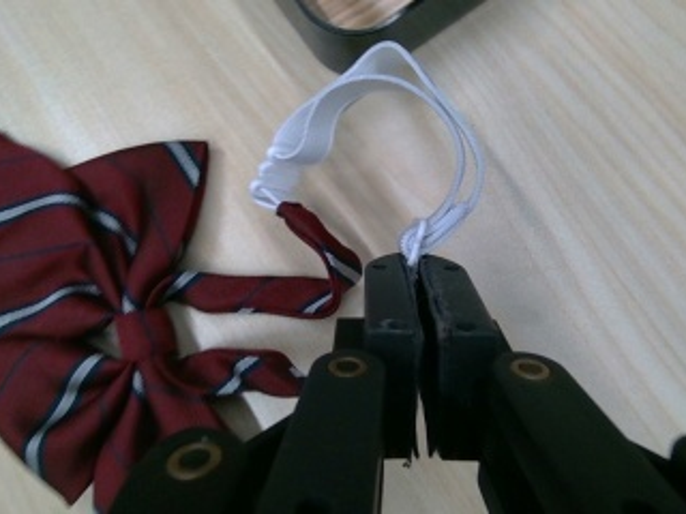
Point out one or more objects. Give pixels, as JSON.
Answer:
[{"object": "tray", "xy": [371, 26]}, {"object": "red striped bow tie", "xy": [71, 311]}]

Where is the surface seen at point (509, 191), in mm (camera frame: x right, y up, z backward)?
(59, 23, -164)

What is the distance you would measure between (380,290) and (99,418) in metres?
0.111

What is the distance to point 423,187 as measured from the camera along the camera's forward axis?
0.542ft

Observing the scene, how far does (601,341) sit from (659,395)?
0.027 meters

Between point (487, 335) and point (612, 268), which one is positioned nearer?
point (487, 335)

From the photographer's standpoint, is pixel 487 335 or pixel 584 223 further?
pixel 584 223

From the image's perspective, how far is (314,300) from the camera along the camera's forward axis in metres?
0.160

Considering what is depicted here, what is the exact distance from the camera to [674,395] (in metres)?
0.154

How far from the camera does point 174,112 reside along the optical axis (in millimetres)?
172

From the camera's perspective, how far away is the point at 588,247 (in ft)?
0.526

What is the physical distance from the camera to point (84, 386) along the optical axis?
15.1 centimetres

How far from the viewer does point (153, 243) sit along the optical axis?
15.4cm

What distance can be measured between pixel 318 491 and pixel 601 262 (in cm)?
14.7

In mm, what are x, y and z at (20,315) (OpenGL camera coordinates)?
(-102, -19, -152)

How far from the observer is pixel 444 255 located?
0.163 m

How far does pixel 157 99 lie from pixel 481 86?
11.8 centimetres
